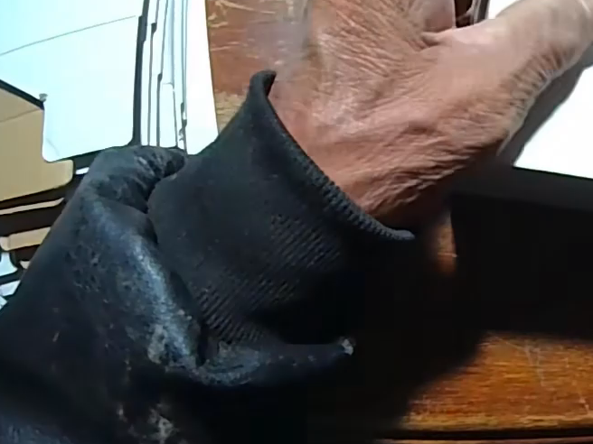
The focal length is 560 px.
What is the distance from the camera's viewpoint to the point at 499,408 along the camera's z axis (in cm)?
21.7

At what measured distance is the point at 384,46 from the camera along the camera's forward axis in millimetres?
126

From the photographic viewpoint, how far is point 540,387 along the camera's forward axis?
21.4 cm

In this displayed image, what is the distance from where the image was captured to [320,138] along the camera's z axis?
0.129 meters

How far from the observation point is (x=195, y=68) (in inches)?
9.71

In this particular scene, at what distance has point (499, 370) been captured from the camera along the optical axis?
0.716 ft

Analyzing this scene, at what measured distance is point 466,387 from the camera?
220 millimetres

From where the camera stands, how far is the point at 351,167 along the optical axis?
129 millimetres

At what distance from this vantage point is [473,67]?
12.6 cm
